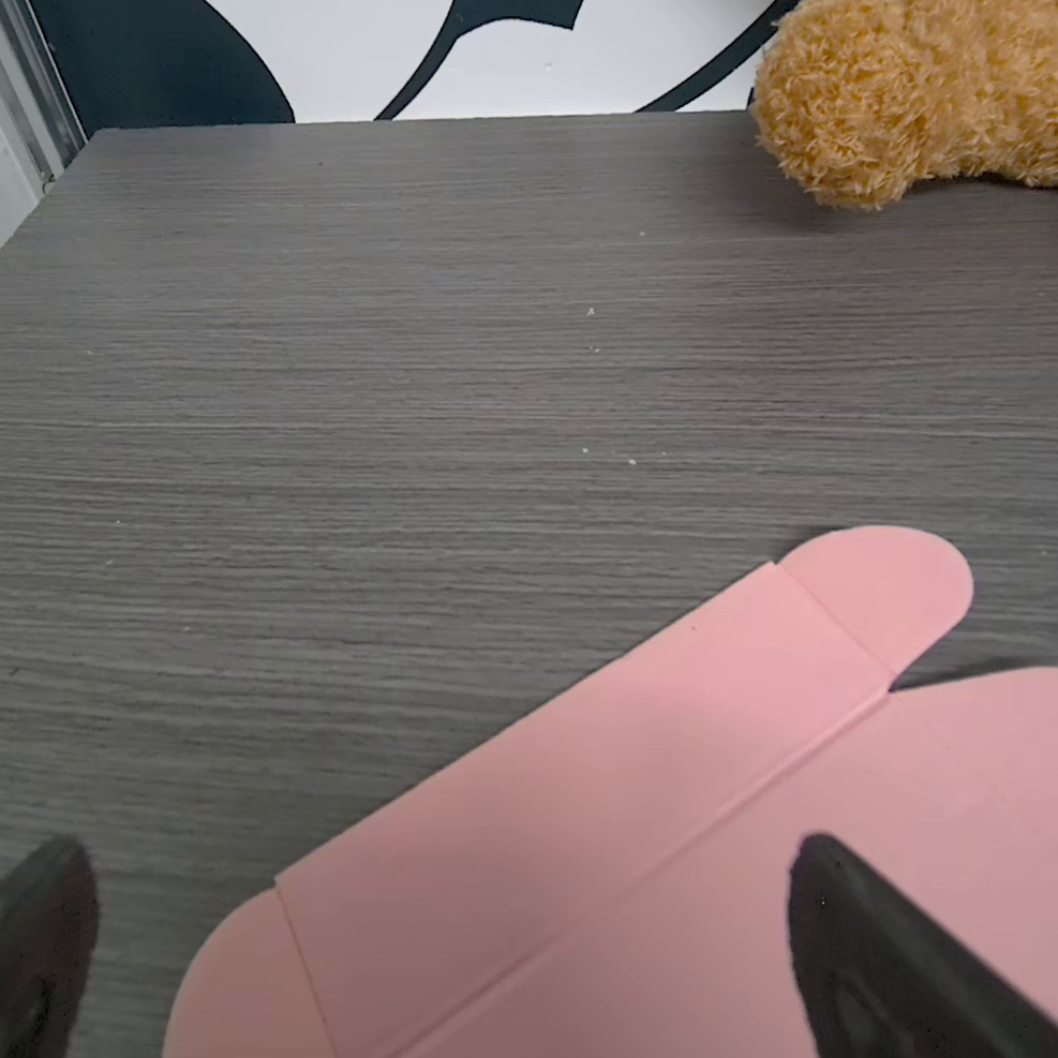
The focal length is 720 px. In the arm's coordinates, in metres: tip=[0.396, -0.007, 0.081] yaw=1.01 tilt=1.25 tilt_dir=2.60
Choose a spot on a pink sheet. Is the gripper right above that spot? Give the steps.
Pink sheet: at (708, 953)
Where the gripper would land: (453, 1008)
Offset right in the image ≈ 0.052 m
Offset up in the image ≈ 0.008 m
Image right, in the arm's axes = (cos(yaw), sin(yaw)) = (cos(1.01), sin(1.01)) = (0.532, 0.847)
Image up, in the arm's axes = (-sin(yaw), cos(yaw)) = (-0.847, 0.532)
Move = offset right × image right + offset up × image up = 0.052 × (0.532, 0.847) + 0.008 × (-0.847, 0.532) = (0.021, 0.048) m
Goal = tip + move = (0.396, -0.007) + (0.021, 0.048) = (0.417, 0.041) m
Length of the move = √(0.021² + 0.048²) = 0.052 m
Lined up (within 0.02 m)? 0.052 ≥ 0.02, so no
